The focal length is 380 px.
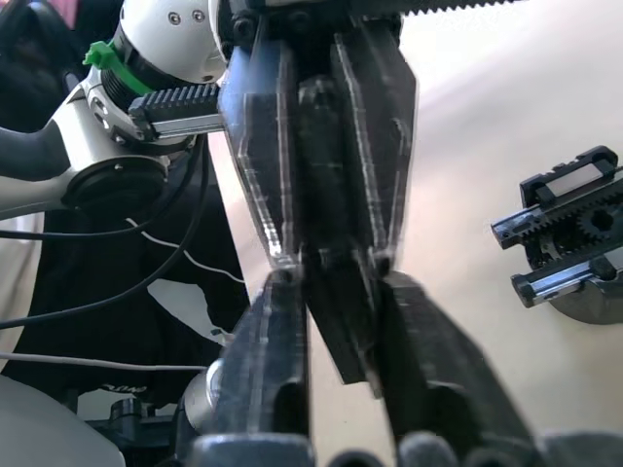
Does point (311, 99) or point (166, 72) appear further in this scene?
point (166, 72)

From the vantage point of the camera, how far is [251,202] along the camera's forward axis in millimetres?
73

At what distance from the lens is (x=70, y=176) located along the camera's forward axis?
0.240m

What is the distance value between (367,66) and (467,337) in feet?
0.195

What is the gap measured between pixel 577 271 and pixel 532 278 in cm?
1.5

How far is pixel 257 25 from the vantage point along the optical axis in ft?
0.292

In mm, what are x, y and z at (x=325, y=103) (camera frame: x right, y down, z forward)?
(2, -28, 85)

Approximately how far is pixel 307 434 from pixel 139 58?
19.8 centimetres

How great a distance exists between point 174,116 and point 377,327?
14.5 centimetres

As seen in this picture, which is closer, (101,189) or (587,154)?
(587,154)

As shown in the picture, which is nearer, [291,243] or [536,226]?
[291,243]

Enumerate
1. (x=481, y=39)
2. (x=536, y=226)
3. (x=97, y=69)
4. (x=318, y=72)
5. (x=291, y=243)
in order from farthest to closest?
(x=481, y=39) → (x=97, y=69) → (x=536, y=226) → (x=318, y=72) → (x=291, y=243)

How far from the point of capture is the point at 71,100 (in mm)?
245

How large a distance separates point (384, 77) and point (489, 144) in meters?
0.207

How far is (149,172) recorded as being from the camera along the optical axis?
25.7cm

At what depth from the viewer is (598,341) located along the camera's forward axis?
0.177 m

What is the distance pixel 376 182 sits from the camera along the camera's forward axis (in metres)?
0.074

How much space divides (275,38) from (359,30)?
20 millimetres

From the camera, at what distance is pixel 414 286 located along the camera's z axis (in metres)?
0.074

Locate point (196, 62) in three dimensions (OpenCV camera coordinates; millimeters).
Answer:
(-59, -84, 191)

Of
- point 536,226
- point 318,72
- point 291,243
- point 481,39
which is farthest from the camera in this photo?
point 481,39

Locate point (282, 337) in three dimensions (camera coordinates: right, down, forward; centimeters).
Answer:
(-0.5, 1.8, 6.5)

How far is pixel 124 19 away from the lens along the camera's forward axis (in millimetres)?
187
